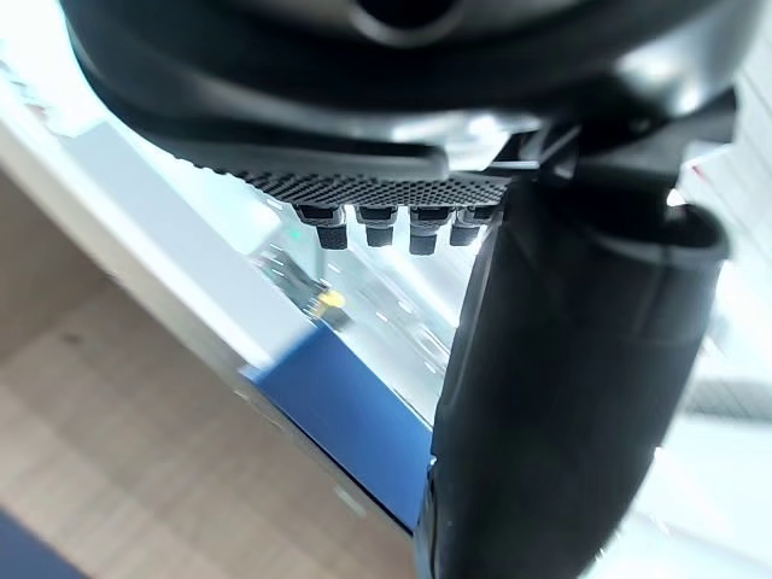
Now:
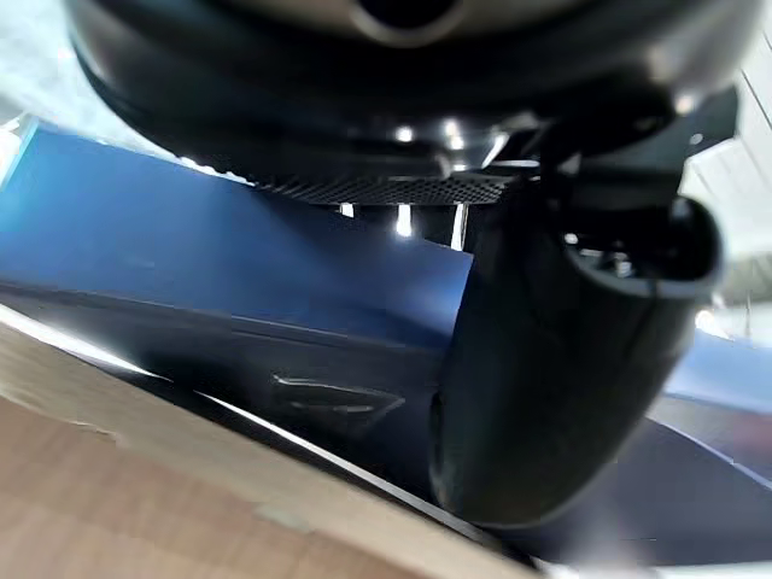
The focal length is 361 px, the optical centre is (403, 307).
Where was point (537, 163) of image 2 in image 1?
on the gripper
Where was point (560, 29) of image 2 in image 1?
on the gripper
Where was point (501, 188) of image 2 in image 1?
on the gripper
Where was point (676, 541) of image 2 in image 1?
out of view
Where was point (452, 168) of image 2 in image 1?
on the gripper
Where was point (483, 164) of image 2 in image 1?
on the gripper
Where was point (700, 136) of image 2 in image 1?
on the gripper
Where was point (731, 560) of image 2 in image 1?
out of view
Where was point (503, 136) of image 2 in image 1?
on the gripper
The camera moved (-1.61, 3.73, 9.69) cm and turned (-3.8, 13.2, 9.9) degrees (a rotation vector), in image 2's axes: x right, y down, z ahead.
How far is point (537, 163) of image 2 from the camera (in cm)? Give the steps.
In image 1: it moves with the camera, so can't triangulate
Depth by eye ≈ 5.9 cm
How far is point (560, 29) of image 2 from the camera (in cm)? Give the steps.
In image 1: it moves with the camera, so can't triangulate
Depth by eye ≈ 4.3 cm
